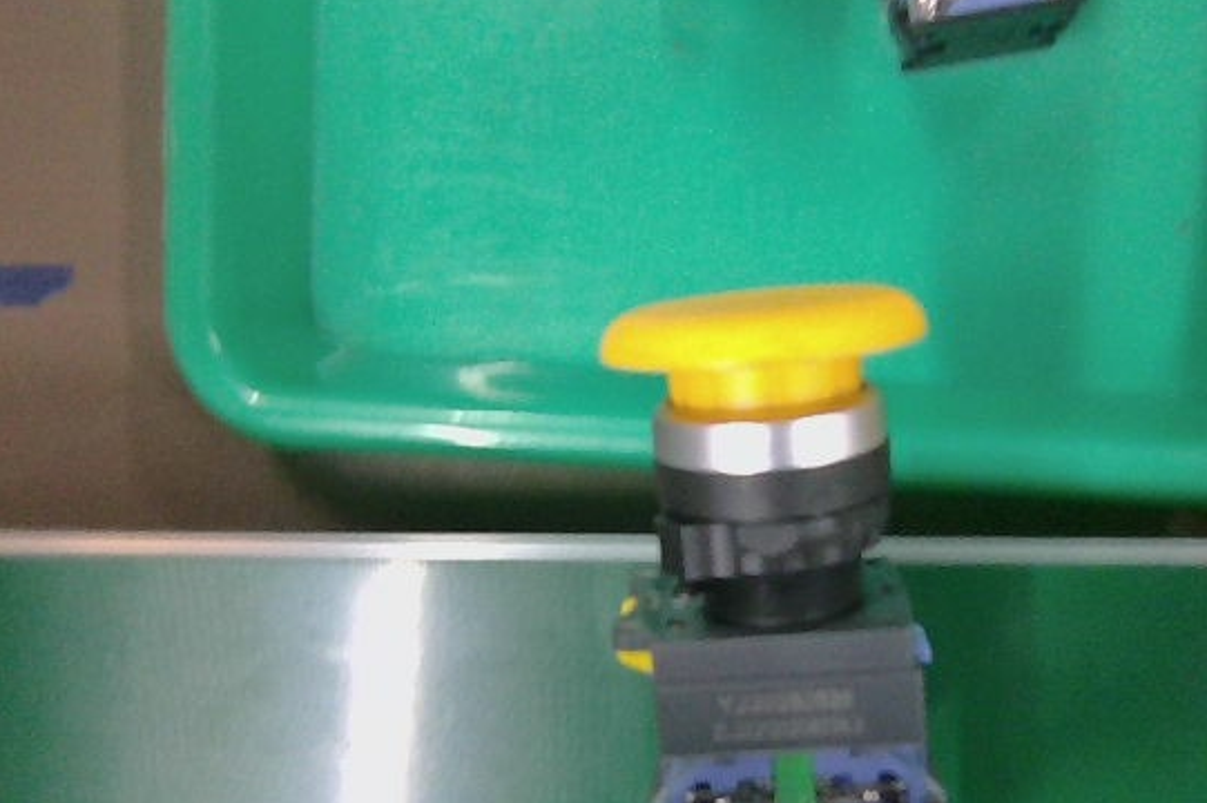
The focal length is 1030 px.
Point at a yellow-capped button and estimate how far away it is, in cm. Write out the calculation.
Pixel: (770, 353)
Edges: (608, 364), (908, 344)
Size in pixels = sqrt((908 - 608)^2 + (364 - 344)^2) = 301 px
True size ≈ 3.9 cm
Depth = focal length * true size / size in pixels = 1030 * 3.9 / 301 = 13.3 cm
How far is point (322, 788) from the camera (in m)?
0.181
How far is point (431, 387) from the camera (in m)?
0.224
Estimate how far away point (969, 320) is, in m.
0.227
